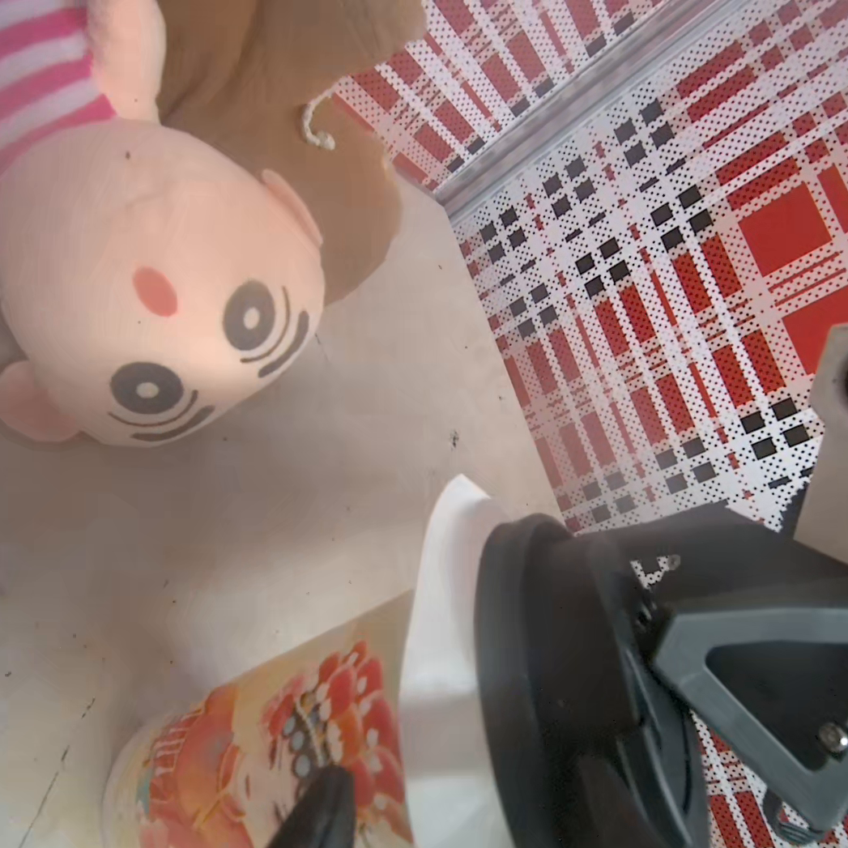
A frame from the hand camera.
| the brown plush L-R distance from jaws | 8.8 cm left |
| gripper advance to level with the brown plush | 23.1 cm |
